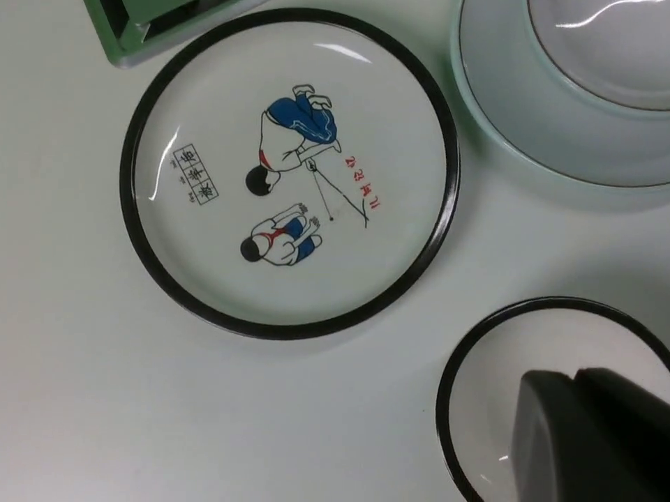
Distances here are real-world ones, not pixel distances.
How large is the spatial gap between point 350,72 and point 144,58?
12.6 cm

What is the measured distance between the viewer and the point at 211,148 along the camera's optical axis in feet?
1.187

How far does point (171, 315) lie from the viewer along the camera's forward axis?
35.4cm

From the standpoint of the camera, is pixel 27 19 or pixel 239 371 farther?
pixel 27 19

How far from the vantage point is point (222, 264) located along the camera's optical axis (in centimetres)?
35.1

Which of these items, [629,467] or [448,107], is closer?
[629,467]

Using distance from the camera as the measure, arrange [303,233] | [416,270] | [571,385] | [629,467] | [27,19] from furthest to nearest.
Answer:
[27,19], [303,233], [416,270], [571,385], [629,467]

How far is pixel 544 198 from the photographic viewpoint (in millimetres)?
350

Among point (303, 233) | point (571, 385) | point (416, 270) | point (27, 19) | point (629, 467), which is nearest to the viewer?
point (629, 467)

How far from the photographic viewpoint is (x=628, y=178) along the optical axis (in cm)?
33.8

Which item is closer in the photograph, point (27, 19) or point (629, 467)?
point (629, 467)

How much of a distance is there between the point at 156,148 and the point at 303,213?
93 mm

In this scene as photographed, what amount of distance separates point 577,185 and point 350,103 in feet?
0.438

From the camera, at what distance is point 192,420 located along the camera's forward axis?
1.123 ft

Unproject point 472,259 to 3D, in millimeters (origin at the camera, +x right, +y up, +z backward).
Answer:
(75, -5, -347)

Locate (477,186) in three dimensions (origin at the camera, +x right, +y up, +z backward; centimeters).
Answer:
(8.0, 3.6, -35.4)

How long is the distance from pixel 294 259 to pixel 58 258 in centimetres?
14.0

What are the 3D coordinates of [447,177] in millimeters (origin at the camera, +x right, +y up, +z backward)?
(59, 39, -335)

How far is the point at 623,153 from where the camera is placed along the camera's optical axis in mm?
344

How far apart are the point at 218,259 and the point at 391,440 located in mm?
136

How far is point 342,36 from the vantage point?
0.355 metres

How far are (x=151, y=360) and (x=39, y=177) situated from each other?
13.1 centimetres

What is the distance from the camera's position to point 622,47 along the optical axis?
346 millimetres
